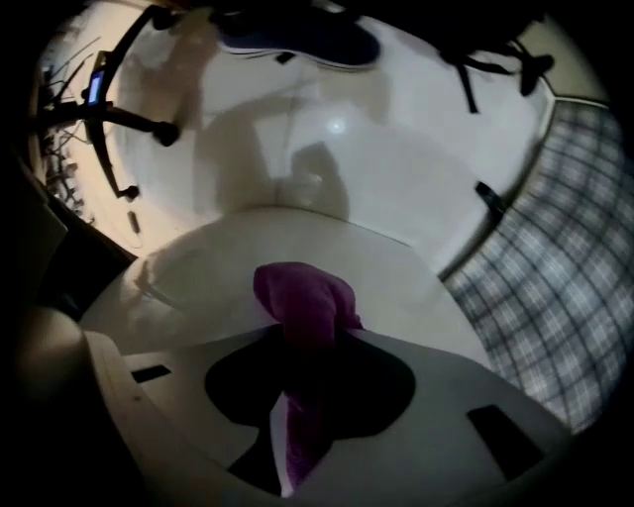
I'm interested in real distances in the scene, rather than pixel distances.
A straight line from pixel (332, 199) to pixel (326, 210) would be 1 inch long.
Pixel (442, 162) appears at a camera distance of 9 inches.
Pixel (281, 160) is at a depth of 11 inches.
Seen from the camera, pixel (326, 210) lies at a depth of 13 inches.
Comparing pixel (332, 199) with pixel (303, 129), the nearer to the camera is pixel (303, 129).
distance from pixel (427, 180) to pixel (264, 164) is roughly 13 inches
